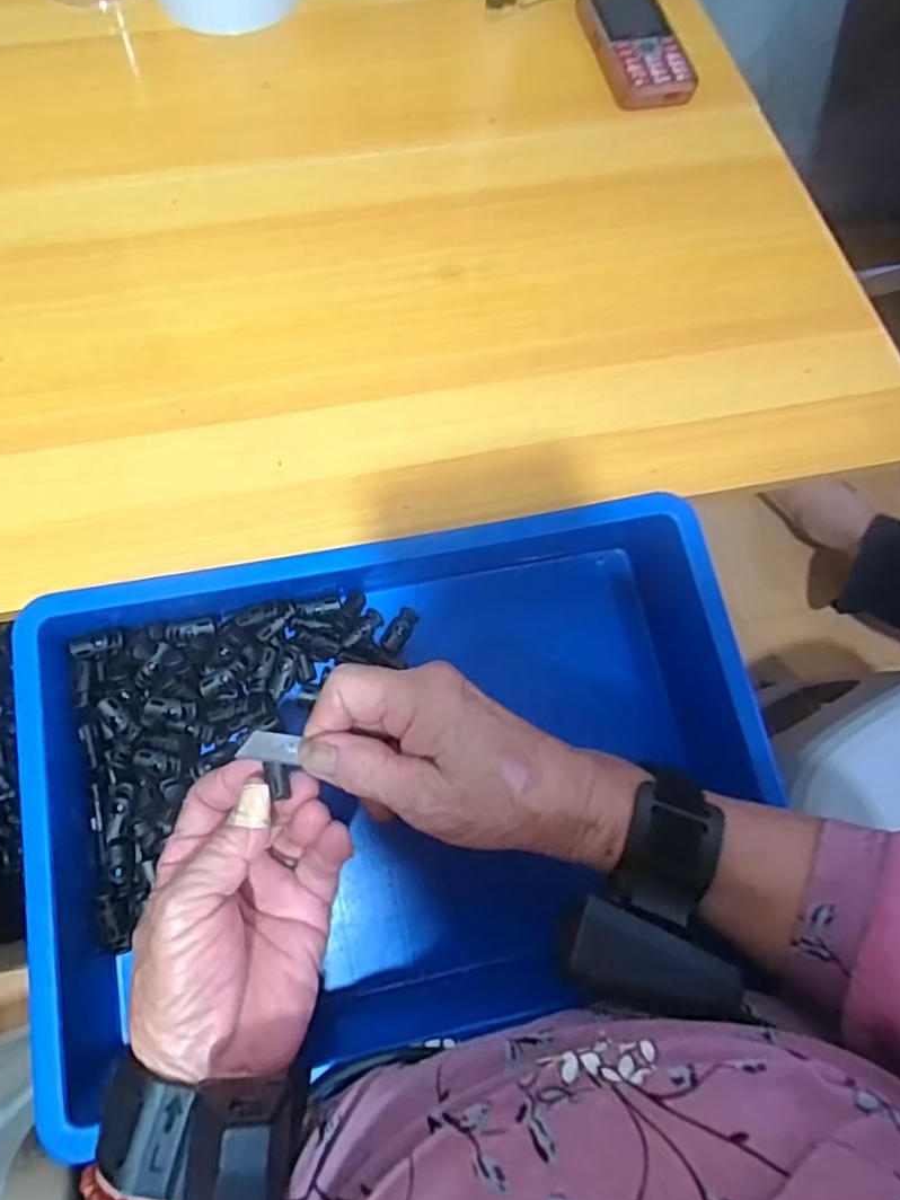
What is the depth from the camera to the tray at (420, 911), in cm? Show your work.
Opposite edges: (24, 887), (776, 760)
True size across the line of sight ≈ 41.4 cm
Size in the image = √((776 − 24)² + (887 − 760)²) = 763 px
Focal length ≈ 690 px
Distance from the camera = focal length × true size ÷ size in the image = 690 × 41.4 ÷ 763 = 37.4 cm
